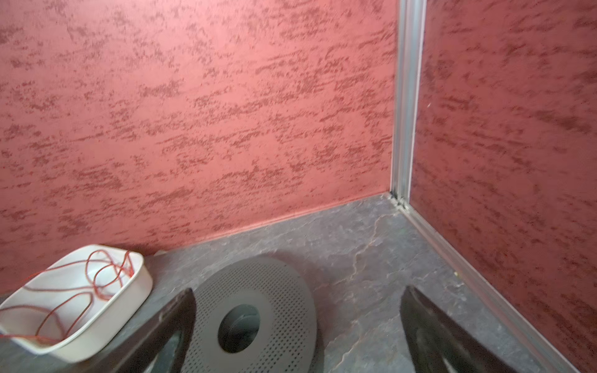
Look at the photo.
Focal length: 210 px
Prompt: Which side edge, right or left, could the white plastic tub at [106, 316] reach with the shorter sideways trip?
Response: Left

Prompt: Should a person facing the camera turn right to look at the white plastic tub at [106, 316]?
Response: Yes

